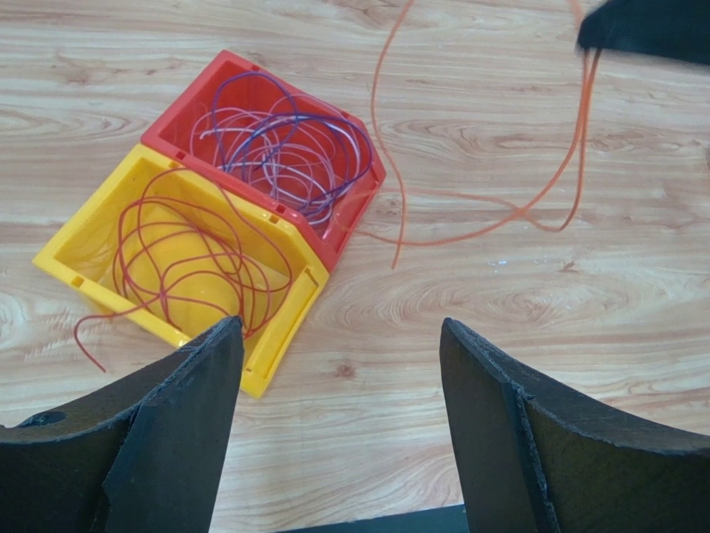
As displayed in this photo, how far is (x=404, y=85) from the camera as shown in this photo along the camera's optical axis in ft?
1.827

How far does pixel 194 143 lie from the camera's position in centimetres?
43.2

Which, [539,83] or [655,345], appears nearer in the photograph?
[655,345]

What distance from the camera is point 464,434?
11.8 cm

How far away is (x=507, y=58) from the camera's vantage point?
61.1 centimetres

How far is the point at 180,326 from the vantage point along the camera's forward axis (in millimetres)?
396

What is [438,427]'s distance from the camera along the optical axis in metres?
0.412

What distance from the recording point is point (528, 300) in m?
0.479

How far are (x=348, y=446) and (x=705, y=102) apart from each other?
664mm

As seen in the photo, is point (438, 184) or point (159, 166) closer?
point (159, 166)

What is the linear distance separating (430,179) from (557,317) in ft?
0.624

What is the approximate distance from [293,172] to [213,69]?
0.391ft

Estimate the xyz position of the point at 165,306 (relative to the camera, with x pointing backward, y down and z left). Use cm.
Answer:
(-39.8, 3.4, 15.9)

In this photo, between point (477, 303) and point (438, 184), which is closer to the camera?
point (477, 303)

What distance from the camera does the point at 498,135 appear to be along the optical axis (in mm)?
556

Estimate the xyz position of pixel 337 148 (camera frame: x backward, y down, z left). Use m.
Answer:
(-0.448, -0.110, 0.017)

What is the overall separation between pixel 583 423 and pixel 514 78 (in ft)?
1.988
